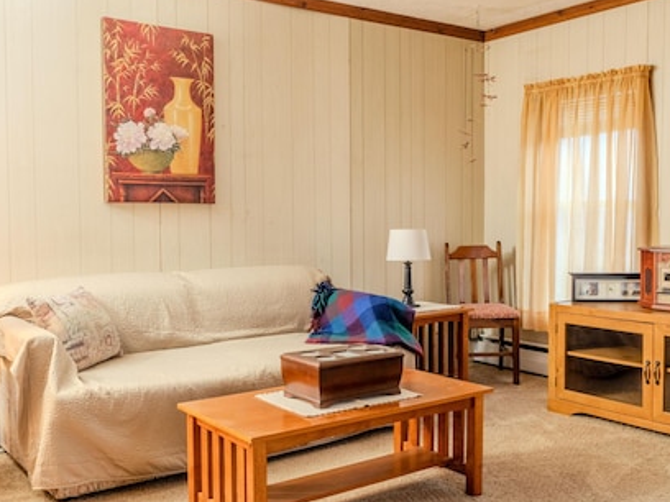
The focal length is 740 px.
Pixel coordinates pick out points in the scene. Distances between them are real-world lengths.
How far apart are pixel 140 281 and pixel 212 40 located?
1419 millimetres

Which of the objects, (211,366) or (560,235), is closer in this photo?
(211,366)

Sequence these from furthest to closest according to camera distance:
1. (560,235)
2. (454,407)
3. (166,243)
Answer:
(560,235)
(166,243)
(454,407)

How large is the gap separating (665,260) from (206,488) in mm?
2523

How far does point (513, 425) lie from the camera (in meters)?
3.82

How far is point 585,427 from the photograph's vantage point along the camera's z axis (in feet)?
12.4

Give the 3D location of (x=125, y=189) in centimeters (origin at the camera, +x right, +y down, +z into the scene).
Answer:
(-109, -32, 390)

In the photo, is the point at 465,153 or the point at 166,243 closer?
the point at 166,243

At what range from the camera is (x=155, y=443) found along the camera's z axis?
9.92ft

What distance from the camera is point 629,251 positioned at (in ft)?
14.4

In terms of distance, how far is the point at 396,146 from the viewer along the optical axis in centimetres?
499

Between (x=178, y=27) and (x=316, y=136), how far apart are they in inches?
41.4

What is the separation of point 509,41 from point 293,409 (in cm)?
363

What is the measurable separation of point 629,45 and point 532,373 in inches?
88.1

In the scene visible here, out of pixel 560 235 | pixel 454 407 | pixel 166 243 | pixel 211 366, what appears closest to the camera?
pixel 454 407

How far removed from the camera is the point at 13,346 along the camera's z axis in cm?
302

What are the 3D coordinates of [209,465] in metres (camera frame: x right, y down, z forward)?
(-0.44, 0.75, 2.62)

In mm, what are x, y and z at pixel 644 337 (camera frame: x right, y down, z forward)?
(1548, 431, 3663)

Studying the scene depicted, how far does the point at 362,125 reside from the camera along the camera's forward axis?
4.82 meters

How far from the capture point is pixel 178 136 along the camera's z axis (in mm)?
4043

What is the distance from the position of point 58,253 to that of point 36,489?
1.25m

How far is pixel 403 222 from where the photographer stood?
16.6 ft

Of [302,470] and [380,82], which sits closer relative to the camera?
[302,470]
